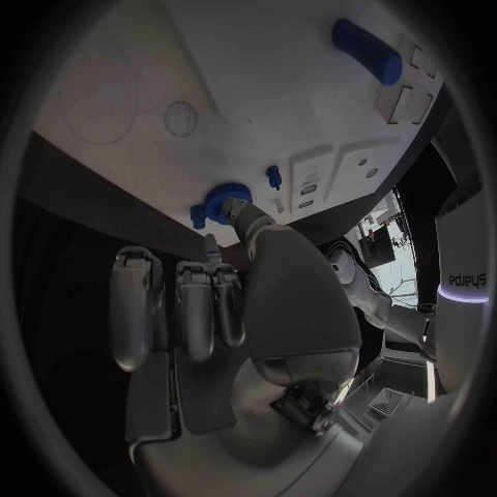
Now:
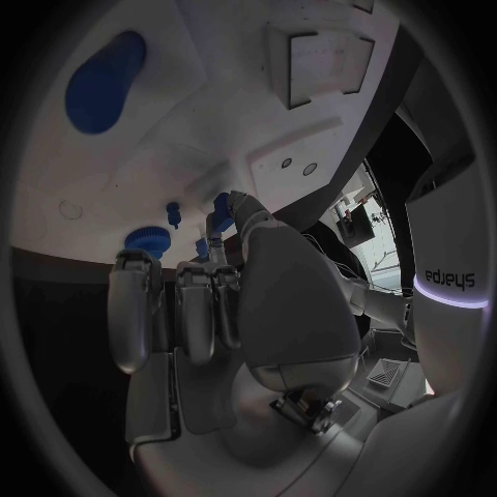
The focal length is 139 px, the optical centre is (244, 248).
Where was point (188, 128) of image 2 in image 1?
[327, 106]
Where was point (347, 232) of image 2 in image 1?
[368, 251]
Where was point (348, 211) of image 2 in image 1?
[371, 231]
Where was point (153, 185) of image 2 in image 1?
[277, 138]
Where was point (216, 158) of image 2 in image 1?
[327, 139]
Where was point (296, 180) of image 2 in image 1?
[359, 181]
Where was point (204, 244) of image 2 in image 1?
hidden
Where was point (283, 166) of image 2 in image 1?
[359, 164]
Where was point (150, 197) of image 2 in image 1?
[267, 148]
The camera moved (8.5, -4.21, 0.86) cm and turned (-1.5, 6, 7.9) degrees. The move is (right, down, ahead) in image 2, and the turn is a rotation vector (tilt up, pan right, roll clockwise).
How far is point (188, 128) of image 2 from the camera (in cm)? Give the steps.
In image 1: (327, 106)
Lens distortion: too large to triangulate
Depth by eye ≈ 7.6 cm
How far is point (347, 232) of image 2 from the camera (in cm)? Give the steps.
In image 1: (368, 251)
Lens distortion: too large to triangulate
Depth by eye ≈ 139.9 cm
